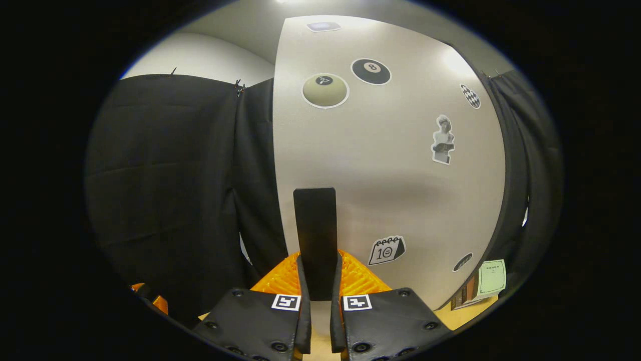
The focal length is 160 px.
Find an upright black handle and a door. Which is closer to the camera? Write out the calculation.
Upright black handle: pixel (315, 225), depth ≈ 11.3 cm
Door: pixel (400, 165), depth ≈ 13.5 cm
Compare the depths: 11.3 < 13.5
Closer: upright black handle
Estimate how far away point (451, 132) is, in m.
0.122
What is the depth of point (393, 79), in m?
0.124
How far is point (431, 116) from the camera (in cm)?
12.5
